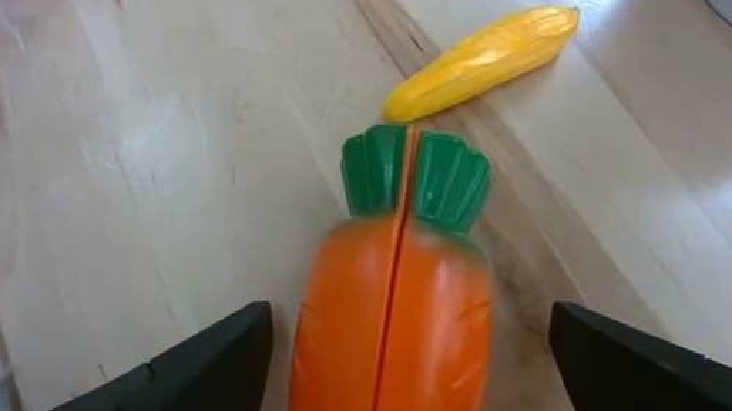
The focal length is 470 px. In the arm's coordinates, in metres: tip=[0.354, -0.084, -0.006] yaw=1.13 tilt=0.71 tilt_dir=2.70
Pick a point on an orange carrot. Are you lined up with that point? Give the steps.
Orange carrot: pixel (390, 366)
Spot straight below the gripper: (426, 320)
Offset right in the image ~ -0.009 m
Offset up in the image ~ -0.013 m
Image right, in the arm's axes = (cos(yaw), sin(yaw)) = (cos(1.13), sin(1.13)) = (0.427, 0.904)
Image up, in the arm's axes = (-sin(yaw), cos(yaw)) = (-0.904, 0.427)
Move = offset right * image right + offset up * image up = -0.009 * (0.427, 0.904) + (-0.013) * (-0.904, 0.427) = (0.008, -0.014) m
New position = tip + move = (0.354, -0.084) + (0.008, -0.014) = (0.362, -0.098) m
Length of the move = sqrt(0.008**2 + (-0.014)**2) = 0.016 m
Lined up (within 0.02 m)? 0.016 < 0.02, so yes
